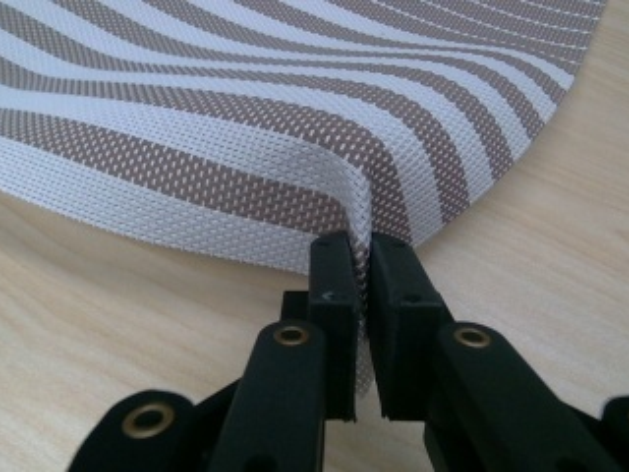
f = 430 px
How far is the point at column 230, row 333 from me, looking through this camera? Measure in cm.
12.7
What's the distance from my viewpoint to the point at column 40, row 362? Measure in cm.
12.1
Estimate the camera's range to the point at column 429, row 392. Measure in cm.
7.2
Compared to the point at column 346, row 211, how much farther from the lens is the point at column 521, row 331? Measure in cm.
2.7
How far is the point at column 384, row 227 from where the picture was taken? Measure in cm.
11.3
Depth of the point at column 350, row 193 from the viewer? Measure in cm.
10.2
